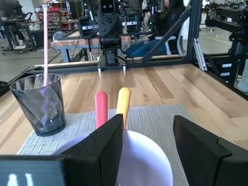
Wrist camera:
the bowl located at (140,154) less than 30 cm from the end effector fingertips
(Y/N)

Y

